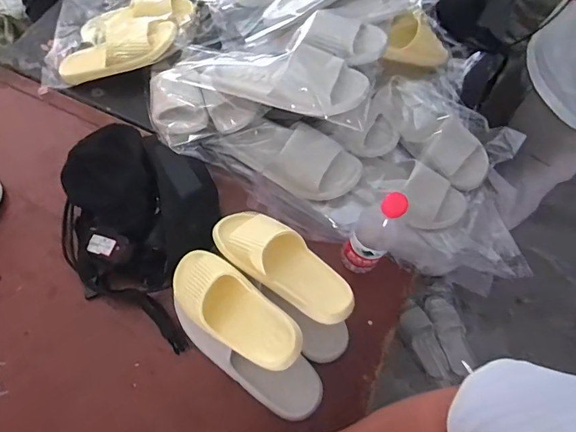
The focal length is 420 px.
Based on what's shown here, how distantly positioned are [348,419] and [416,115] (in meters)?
0.566

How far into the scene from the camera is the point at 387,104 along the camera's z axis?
2.685 ft

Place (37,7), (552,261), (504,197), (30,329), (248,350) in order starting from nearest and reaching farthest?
(248,350)
(30,329)
(504,197)
(37,7)
(552,261)

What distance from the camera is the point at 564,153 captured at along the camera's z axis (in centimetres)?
101.9

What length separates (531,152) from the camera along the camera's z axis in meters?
1.057

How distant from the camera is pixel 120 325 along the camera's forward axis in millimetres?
681

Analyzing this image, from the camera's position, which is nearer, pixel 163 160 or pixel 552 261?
pixel 163 160

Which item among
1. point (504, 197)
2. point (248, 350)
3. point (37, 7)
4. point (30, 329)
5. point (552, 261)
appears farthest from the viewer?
point (552, 261)

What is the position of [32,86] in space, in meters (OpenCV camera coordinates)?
(-0.563, -0.286, 0.873)

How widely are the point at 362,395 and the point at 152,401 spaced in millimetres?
334

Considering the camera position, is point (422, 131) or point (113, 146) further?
point (422, 131)

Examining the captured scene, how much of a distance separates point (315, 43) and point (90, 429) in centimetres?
71.7

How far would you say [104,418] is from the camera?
2.034ft

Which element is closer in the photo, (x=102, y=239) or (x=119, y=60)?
(x=102, y=239)

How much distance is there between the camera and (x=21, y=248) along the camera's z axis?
2.402 ft

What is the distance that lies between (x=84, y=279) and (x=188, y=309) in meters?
0.216

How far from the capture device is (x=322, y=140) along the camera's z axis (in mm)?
767

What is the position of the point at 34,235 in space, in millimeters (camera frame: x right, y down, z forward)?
(-474, 37, 743)

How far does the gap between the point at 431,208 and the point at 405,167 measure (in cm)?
8.6

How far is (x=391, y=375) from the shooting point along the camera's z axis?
1490 mm

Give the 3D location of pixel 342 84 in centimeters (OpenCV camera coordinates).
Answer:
(9.0, -22.1, 70.7)

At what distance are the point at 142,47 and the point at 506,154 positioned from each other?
0.720 m

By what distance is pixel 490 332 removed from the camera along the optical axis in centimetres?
161.6
